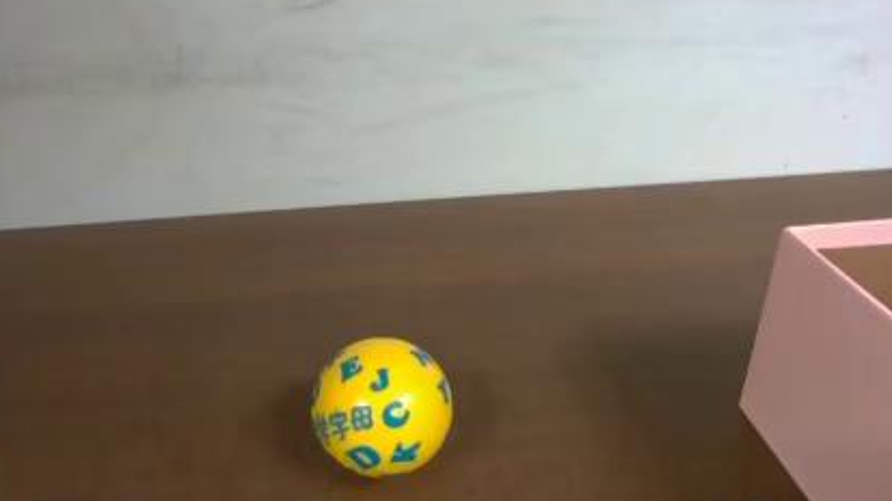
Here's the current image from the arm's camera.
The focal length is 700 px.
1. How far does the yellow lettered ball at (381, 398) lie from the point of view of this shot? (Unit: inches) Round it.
roughly 12 inches
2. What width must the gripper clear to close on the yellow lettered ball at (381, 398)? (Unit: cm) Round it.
roughly 6 centimetres
